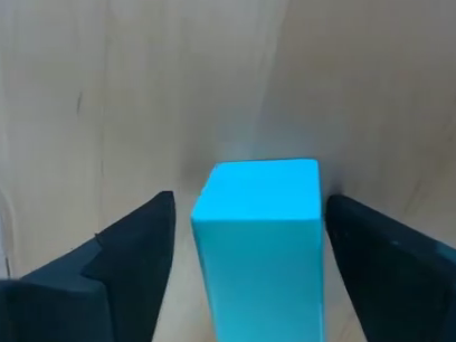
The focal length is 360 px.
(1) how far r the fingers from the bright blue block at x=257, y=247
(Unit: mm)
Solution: about 29 mm
